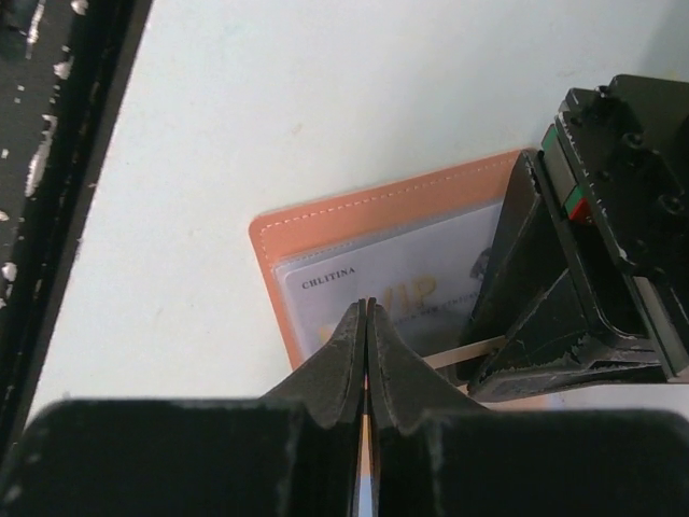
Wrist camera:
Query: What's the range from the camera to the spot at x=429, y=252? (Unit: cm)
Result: about 16.5 centimeters
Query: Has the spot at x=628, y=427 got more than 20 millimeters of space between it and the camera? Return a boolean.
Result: true
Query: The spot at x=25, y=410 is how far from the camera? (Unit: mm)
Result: about 163 millimeters
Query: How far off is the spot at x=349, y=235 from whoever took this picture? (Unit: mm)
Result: about 160 millimeters
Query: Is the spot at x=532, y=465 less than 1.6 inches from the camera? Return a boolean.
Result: true
